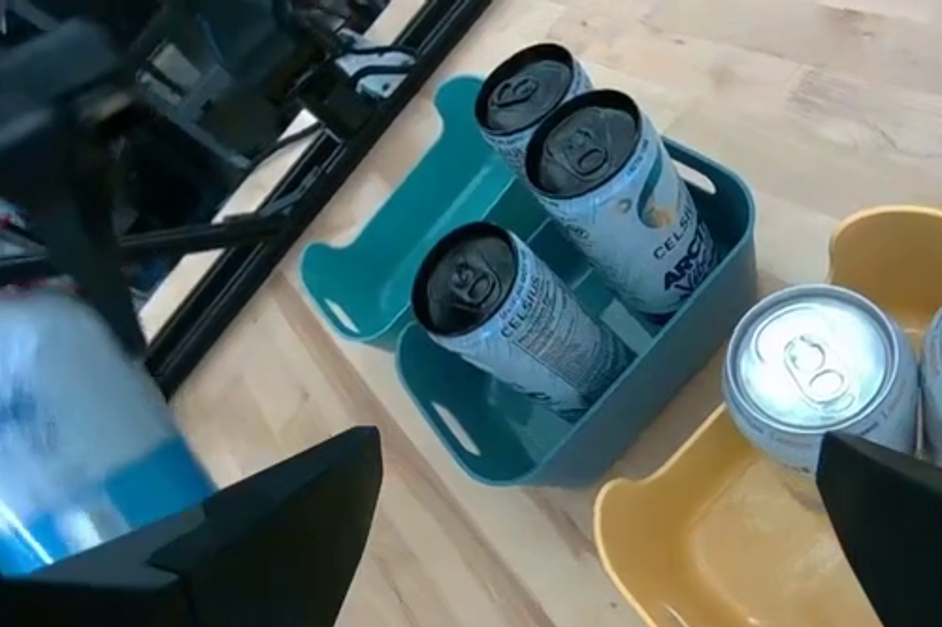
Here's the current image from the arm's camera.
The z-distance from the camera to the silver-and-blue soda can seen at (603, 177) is 243 millimetres.
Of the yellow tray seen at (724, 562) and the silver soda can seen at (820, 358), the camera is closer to the silver soda can.
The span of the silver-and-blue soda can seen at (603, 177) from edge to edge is 52 millimetres.
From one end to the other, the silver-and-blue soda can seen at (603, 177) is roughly 108 millimetres.
